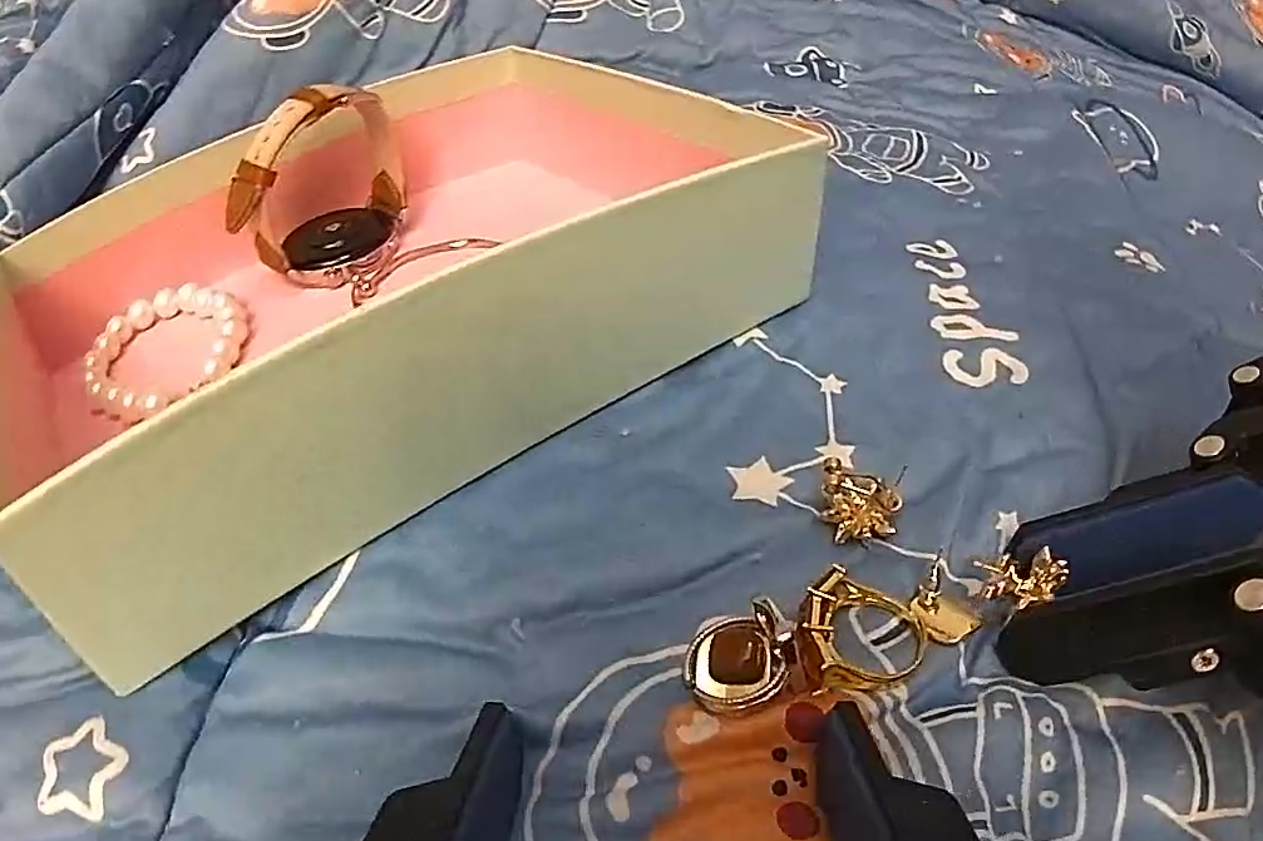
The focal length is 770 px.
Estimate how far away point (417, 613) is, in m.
0.137
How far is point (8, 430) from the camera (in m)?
0.117
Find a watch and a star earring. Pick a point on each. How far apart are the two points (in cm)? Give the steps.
Watch: at (327, 212), depth ≈ 23.5 cm
Star earring: at (861, 500), depth ≈ 15.4 cm
Gap in the image plane ≈ 18.8 cm
Depth gap = 23.5 - 15.4 = 8.1 cm
Straight-line distance = √(gap in the image plane² + depth gap²) = √(18.8² + 8.1²) = 20.5 cm
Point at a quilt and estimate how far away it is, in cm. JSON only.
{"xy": [1044, 151], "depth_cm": 29.2}
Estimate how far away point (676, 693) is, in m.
0.125
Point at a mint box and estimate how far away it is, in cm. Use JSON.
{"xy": [415, 365], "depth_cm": 13.0}
